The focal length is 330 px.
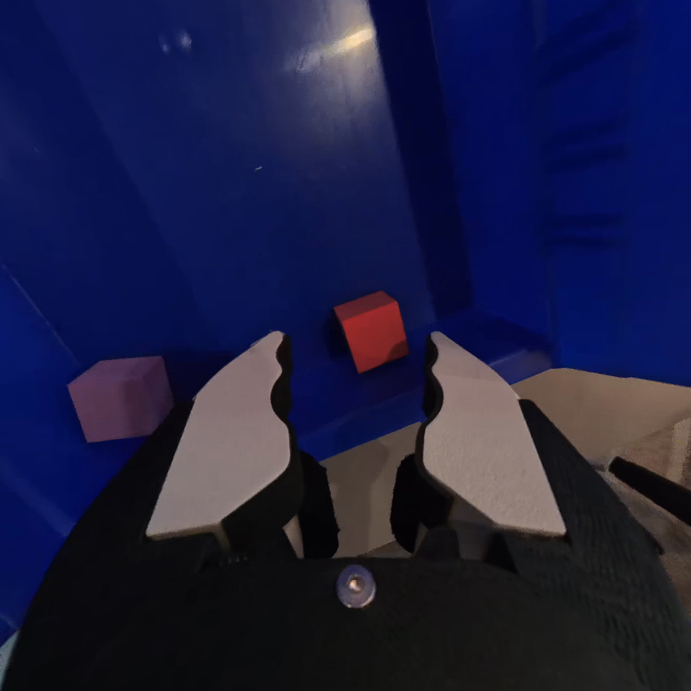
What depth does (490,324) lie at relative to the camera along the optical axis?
0.510 ft

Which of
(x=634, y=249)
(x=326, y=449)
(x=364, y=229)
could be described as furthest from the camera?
(x=364, y=229)

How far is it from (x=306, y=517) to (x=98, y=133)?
0.202m

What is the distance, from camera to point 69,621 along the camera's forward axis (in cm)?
4.9

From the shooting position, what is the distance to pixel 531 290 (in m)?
0.130

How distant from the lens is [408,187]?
0.484ft

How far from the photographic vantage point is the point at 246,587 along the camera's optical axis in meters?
0.048

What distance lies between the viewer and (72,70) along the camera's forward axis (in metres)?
0.118

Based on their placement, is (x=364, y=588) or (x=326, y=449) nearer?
(x=364, y=588)

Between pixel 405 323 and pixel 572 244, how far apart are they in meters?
0.079

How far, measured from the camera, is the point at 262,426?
0.271 ft

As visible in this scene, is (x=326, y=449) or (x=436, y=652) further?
(x=326, y=449)

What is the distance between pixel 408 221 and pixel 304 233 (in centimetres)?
4.8

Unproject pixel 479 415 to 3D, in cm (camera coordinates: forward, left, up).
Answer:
(8.3, -3.5, -1.8)

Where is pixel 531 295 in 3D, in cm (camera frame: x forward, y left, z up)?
(13.1, -7.6, 2.0)

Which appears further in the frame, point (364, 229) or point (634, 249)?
point (364, 229)

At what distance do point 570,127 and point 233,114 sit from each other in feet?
0.375

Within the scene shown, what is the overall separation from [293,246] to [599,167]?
10.9 centimetres

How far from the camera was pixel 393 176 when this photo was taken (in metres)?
0.145

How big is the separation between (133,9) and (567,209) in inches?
6.11

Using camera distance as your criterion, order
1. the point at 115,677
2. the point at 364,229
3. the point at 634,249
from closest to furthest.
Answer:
1. the point at 115,677
2. the point at 634,249
3. the point at 364,229

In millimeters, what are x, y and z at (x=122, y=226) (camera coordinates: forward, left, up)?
(135, 86, 46)

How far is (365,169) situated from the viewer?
14.3cm
